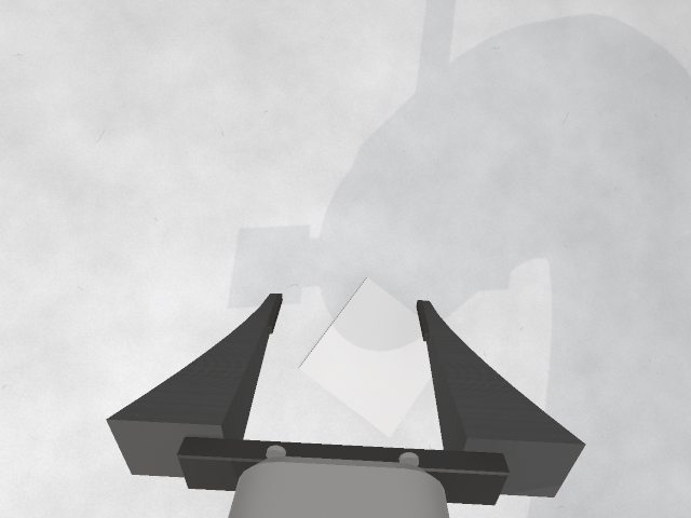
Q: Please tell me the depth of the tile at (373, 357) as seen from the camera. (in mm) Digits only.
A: 172
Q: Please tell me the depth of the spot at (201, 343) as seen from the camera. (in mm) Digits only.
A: 166
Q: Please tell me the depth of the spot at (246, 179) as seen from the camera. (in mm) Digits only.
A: 176
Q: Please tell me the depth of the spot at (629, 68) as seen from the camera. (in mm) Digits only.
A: 206
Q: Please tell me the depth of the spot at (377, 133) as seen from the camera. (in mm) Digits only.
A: 186
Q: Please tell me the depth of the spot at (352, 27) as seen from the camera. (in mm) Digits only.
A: 190
